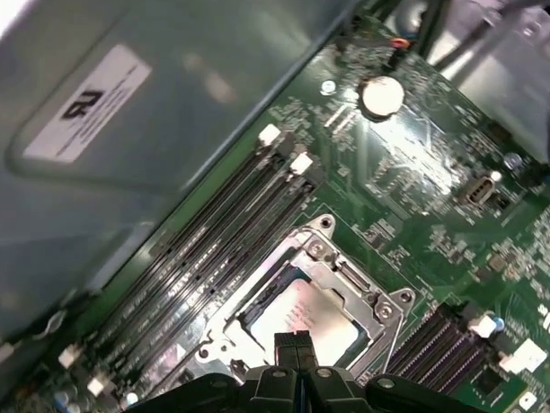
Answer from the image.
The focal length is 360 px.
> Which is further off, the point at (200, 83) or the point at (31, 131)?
The point at (200, 83) is the farther one.
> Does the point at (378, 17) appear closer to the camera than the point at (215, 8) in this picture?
No
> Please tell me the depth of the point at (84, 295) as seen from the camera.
I'd estimate 0.185 m.
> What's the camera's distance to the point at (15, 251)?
That's 0.097 m.
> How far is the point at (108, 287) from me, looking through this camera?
Maybe 0.189 m.
